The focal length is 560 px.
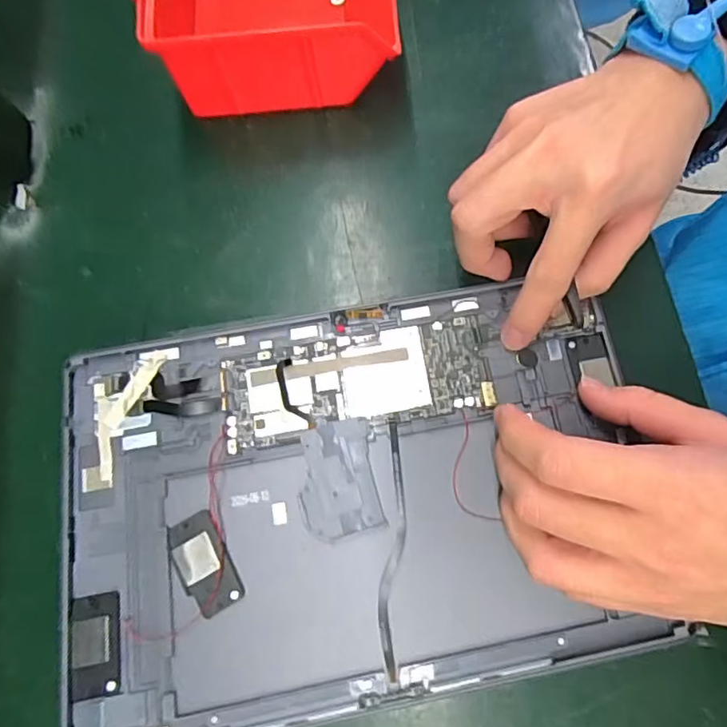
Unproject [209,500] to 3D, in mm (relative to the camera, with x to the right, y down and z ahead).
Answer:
(-66, 58, 264)

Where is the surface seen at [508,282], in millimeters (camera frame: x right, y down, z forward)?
(72, -41, 270)

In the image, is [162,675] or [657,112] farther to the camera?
[162,675]

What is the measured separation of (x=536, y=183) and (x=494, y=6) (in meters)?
0.21

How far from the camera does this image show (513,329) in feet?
0.84

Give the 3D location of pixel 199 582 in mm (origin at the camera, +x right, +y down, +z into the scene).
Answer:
(-67, 90, 255)

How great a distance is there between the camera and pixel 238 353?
0.28m

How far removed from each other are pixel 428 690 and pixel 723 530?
131 millimetres

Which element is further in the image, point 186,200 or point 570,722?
point 186,200

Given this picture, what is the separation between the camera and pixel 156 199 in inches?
12.84

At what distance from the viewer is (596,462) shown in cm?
19.8

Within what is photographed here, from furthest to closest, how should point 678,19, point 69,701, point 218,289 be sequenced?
point 218,289 → point 69,701 → point 678,19

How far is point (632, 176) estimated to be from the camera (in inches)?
8.46

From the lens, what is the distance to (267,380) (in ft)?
0.89

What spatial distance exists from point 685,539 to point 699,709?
4.72 inches

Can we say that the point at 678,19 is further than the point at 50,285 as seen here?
No

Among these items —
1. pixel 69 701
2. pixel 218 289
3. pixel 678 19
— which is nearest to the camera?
pixel 678 19

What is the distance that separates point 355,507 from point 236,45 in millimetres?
234

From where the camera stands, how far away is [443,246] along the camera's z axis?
31.1 centimetres

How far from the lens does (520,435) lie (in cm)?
21.5

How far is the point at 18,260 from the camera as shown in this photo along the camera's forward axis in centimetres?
32.0

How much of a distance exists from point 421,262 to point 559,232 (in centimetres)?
9.9

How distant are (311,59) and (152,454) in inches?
8.45
